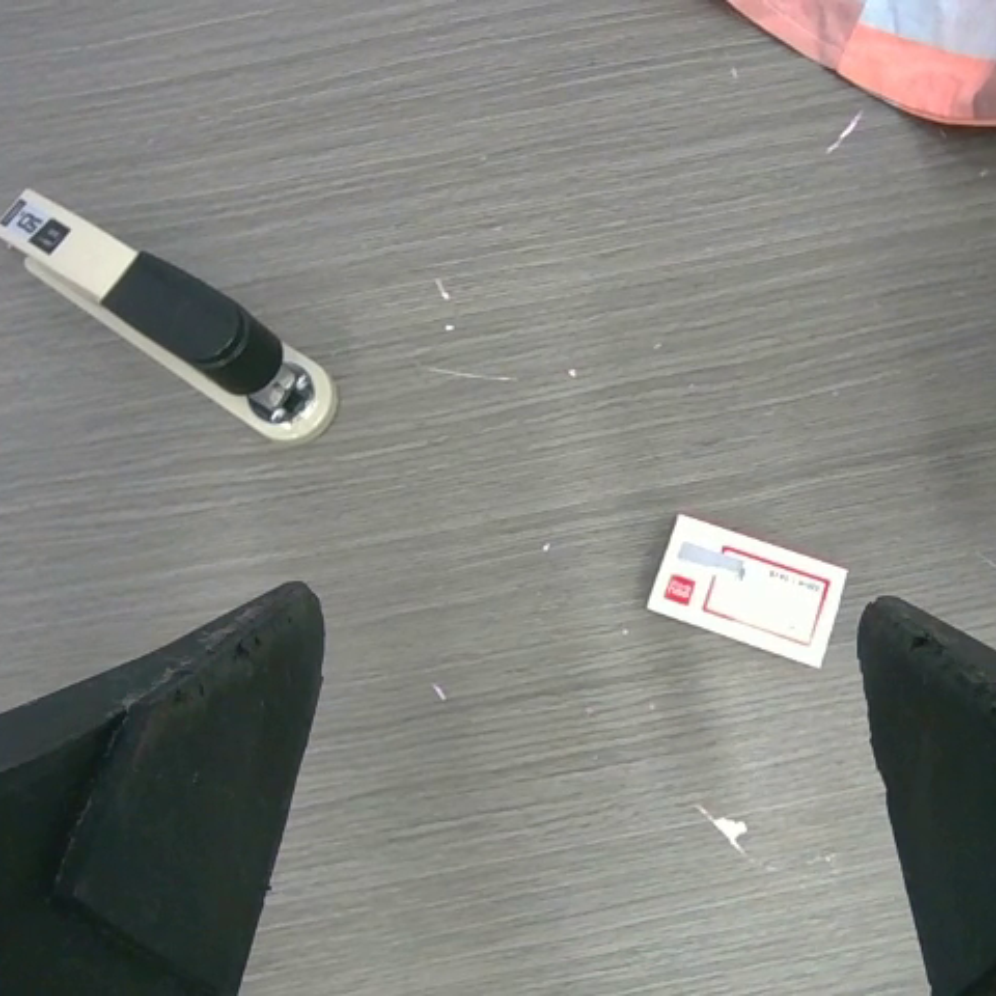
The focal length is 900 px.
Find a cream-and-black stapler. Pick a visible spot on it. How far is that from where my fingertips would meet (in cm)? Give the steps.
Where the fingertips would meet: pixel (584, 611), depth ≈ 14.9 cm
Cream-and-black stapler: pixel (156, 306), depth ≈ 31.4 cm
Ahead = object depth - fingertip depth = 31.4 - 14.9 = 16.5 cm
Right of the fingertips ≈ -15.4 cm
Down from the fingertips ≈ -8.8 cm
Total distance = √(ahead² + right² + down²) = √(16.5² + (-15.4)² + (-8.8)²) = 24.2 cm
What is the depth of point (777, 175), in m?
0.384
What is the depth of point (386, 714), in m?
0.347
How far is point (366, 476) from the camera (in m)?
0.366
